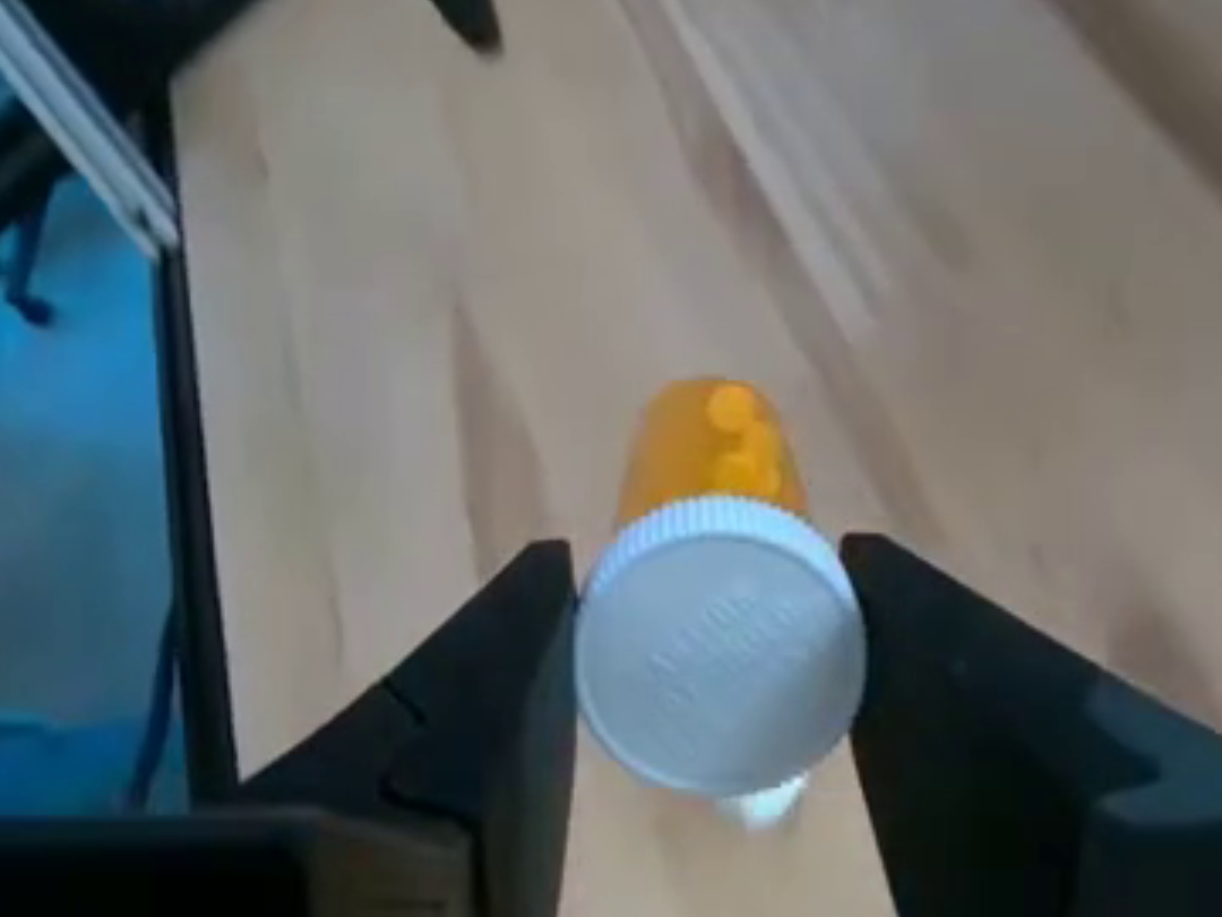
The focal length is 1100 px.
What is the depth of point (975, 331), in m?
0.261
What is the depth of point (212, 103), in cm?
50.4
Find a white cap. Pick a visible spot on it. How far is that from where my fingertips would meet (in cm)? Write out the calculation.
Where the fingertips would meet: at (719, 582), depth ≈ 10.9 cm
White cap: at (721, 616), depth ≈ 9.0 cm
Forward = object depth − fingertip depth = 9.0 − 10.9 = -1.9 cm
Right of the fingertips ≈ -0.2 cm
Down from the fingertips ≈ 0.0 cm
Total distance = √(forward² + right² + down²) = √((-1.9)² + (-0.2)² + 0.0²) = 1.9 cm
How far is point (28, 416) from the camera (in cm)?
210.8
